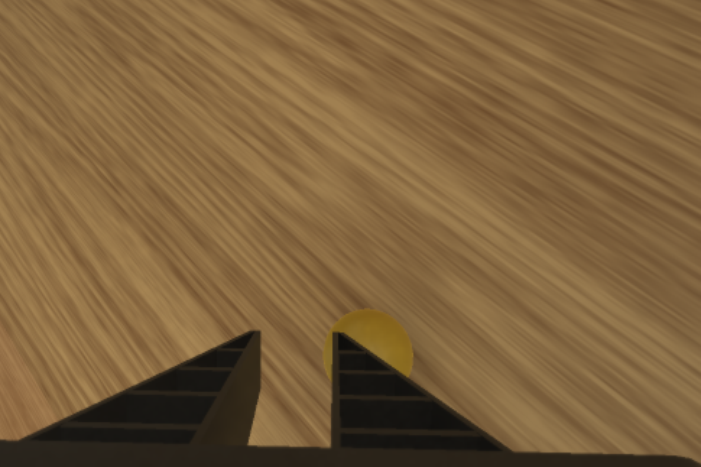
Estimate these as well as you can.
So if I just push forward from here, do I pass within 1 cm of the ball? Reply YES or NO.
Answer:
NO
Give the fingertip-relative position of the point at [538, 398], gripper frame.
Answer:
Move the gripper 7.7 cm to the right, 2.2 cm down and 1.9 cm forward.
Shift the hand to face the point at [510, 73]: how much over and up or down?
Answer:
Jog 7.3 cm to the right and 8.4 cm up.
